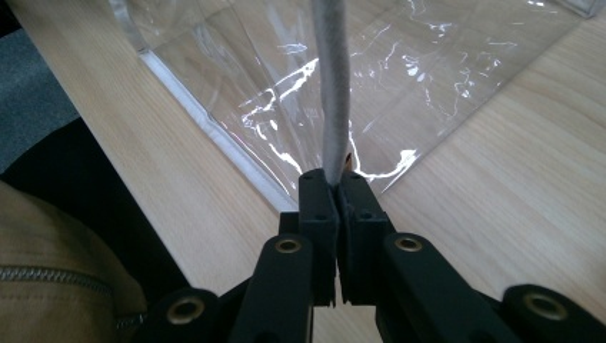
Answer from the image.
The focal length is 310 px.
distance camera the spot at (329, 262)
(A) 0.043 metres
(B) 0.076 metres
B
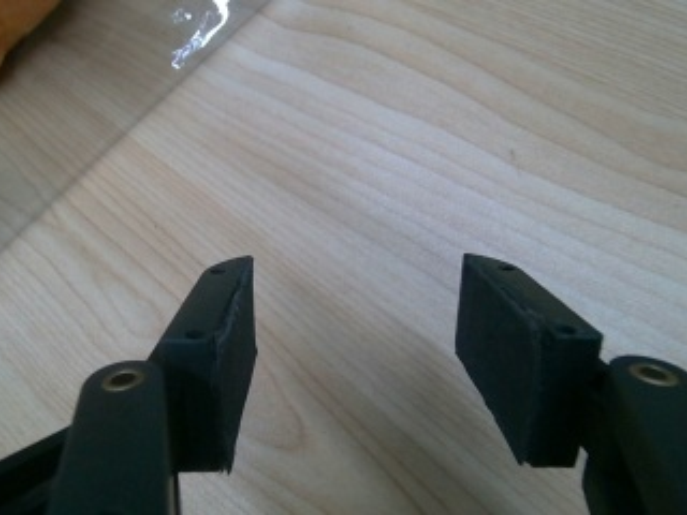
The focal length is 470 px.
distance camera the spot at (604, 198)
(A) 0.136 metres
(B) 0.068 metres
A
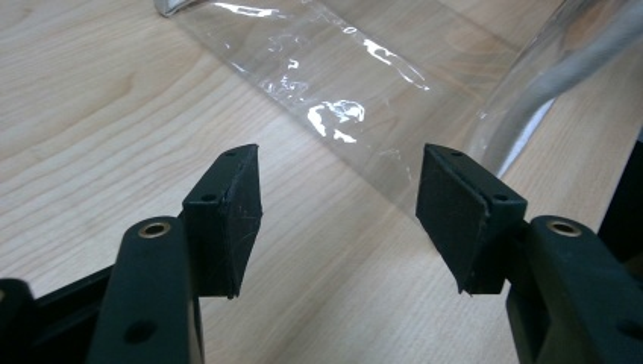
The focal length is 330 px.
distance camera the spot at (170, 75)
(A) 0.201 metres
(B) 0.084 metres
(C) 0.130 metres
A
